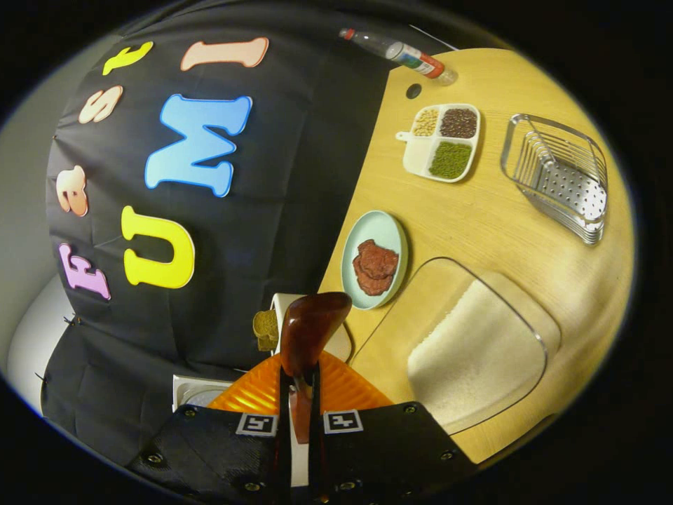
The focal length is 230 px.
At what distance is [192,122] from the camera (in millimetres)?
450

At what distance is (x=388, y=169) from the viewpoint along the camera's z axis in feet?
1.489

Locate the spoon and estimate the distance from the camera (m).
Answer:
(306, 327), 0.087 m

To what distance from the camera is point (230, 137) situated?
509 millimetres

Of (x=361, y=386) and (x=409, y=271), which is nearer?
(x=361, y=386)

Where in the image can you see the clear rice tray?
[478, 351]

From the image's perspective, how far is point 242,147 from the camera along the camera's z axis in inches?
21.04

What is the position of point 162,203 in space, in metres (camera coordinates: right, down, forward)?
(-0.536, -0.181, 0.539)

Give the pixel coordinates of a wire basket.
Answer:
[559,176]

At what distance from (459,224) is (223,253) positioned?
66.5 cm

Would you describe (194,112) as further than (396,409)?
Yes

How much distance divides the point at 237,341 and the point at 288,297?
1.677ft

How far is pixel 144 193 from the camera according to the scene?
0.504 m

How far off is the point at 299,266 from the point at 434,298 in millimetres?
528

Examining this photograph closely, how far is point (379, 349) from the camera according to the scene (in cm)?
39.2

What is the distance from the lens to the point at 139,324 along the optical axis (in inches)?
24.98

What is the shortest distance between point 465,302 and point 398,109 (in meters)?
0.467

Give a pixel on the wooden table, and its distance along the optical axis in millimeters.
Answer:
[478,231], 252 millimeters

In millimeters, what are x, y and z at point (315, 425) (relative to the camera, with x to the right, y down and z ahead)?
(-4, 73, 60)

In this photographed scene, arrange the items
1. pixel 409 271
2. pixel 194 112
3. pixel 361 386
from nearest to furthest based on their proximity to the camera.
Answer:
pixel 361 386
pixel 409 271
pixel 194 112

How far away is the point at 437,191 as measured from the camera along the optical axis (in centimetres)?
32.5
